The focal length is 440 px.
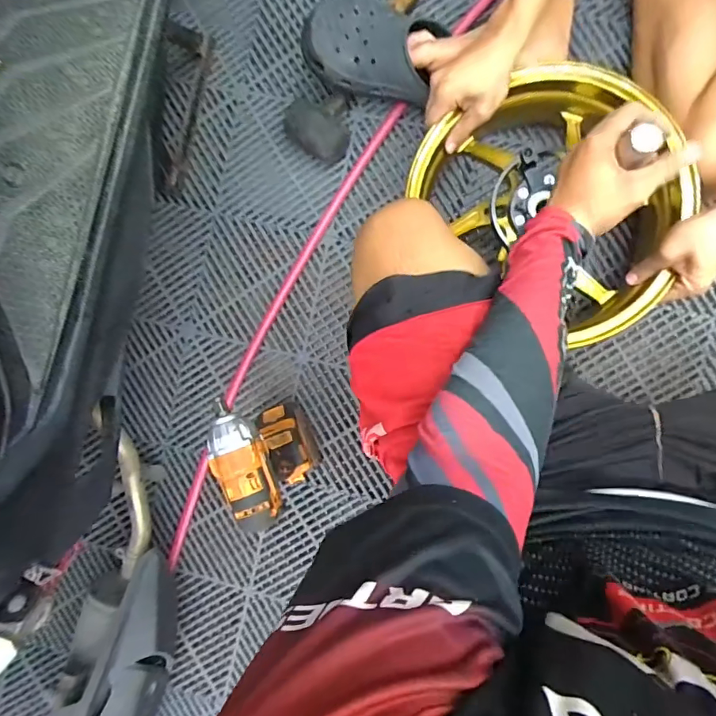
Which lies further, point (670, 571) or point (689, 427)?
point (689, 427)

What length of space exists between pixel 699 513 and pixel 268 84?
0.803 meters

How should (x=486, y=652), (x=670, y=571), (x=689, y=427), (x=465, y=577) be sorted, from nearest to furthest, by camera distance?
(x=486, y=652) < (x=465, y=577) < (x=670, y=571) < (x=689, y=427)

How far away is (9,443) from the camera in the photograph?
0.323m

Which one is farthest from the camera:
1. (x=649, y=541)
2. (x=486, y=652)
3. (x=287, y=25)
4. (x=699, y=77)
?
(x=287, y=25)

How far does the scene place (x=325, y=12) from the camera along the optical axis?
598mm

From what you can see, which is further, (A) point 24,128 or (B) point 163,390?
(B) point 163,390

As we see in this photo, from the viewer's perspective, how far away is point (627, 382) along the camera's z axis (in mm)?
661

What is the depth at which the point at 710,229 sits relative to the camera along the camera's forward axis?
502 mm

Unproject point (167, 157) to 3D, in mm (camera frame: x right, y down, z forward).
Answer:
(-299, -314, 726)

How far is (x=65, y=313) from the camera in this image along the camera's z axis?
36.9cm

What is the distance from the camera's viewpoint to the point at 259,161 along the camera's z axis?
743 millimetres

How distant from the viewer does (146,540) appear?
0.689 metres

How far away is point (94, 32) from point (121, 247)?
17.8 centimetres

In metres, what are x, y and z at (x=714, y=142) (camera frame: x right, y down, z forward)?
(0.428, -0.256, 0.533)

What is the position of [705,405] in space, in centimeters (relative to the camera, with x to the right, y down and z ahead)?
(31.3, 4.4, 38.9)

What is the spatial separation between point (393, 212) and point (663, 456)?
0.346 metres

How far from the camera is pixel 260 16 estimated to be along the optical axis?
73.2cm

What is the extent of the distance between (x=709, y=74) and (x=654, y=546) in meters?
0.581

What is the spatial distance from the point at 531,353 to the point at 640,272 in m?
0.317

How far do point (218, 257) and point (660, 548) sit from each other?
2.226ft

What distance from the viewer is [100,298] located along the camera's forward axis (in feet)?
1.260

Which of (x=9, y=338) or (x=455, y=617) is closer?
(x=455, y=617)
